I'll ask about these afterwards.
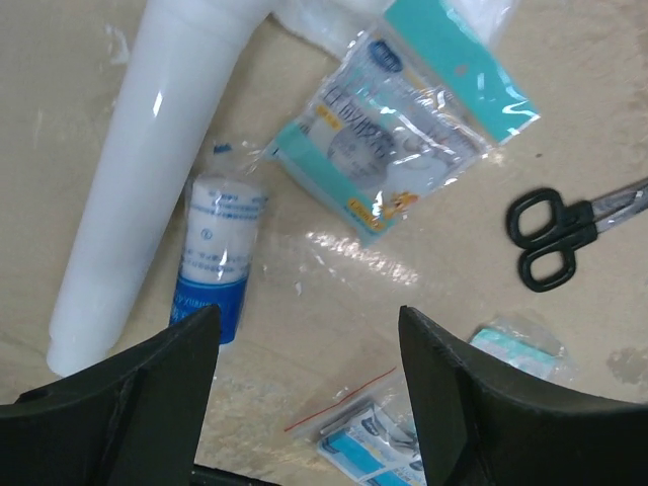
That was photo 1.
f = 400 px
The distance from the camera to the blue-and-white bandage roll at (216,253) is 17 centimetres.
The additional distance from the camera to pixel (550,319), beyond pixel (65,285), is 7 centimetres.
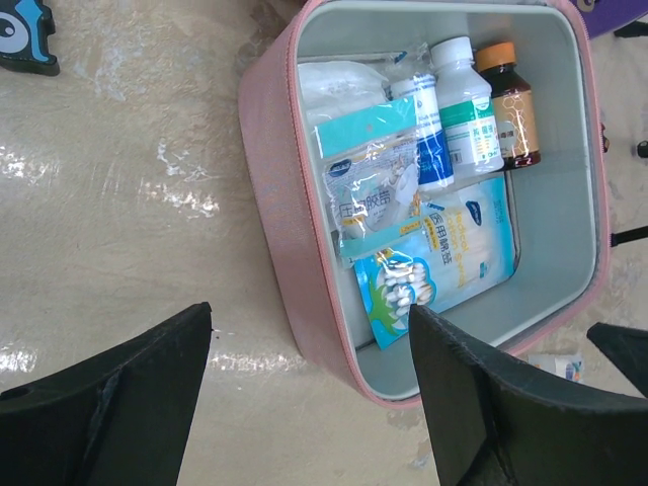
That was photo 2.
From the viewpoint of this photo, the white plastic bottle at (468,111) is 29 centimetres away.
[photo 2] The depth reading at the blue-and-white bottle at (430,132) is 28 centimetres.
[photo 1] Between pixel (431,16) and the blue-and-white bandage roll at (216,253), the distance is 13 centimetres.
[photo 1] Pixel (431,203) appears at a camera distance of 21 centimetres.
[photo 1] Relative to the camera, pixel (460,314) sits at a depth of 23 centimetres.
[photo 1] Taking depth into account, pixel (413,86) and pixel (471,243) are 9 centimetres apart.
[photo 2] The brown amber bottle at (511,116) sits 31 centimetres from the camera.
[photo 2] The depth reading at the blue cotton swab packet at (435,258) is 31 centimetres.
